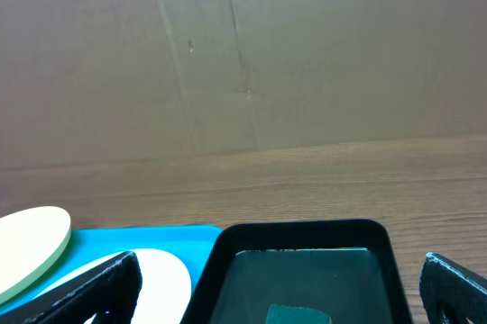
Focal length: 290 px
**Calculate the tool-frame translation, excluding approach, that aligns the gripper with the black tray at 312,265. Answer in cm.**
Right: 3.7 centimetres / down: 17.2 centimetres.

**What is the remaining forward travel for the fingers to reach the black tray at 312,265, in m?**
Around 0.179 metres.

